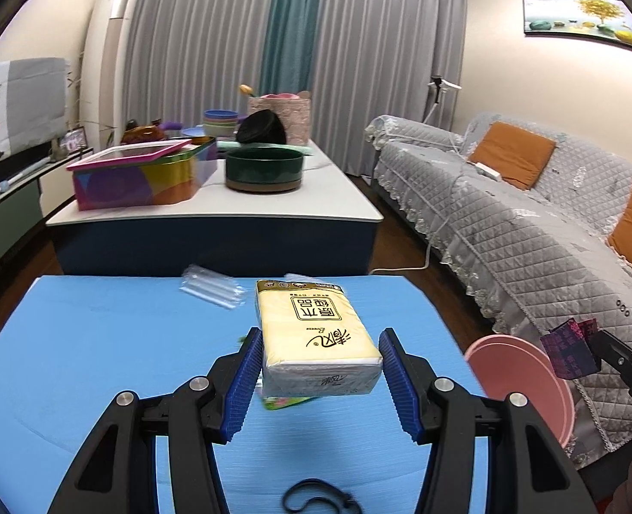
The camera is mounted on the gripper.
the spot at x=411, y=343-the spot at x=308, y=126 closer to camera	the spot at x=411, y=343
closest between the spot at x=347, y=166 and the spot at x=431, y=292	the spot at x=431, y=292
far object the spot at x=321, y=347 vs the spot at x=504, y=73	the spot at x=504, y=73
